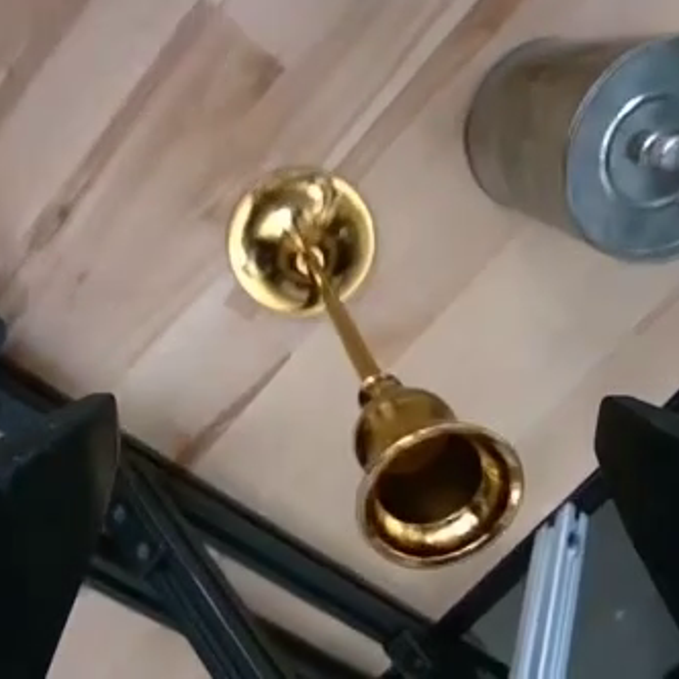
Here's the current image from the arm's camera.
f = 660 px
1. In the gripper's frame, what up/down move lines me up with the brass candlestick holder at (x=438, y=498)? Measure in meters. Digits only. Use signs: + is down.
0.026
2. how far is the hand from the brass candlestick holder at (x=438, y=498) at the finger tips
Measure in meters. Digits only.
0.038
